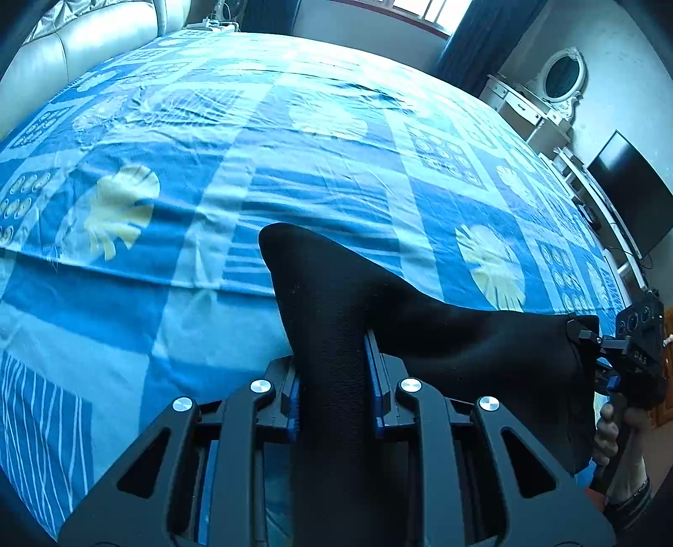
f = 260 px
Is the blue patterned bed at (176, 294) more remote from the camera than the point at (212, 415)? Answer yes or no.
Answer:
yes
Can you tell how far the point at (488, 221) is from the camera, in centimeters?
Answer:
32.5
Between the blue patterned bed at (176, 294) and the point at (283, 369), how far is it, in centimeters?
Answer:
12.1
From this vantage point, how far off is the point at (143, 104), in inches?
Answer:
11.1
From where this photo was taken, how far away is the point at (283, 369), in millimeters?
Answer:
86
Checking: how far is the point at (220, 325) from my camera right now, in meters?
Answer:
0.157
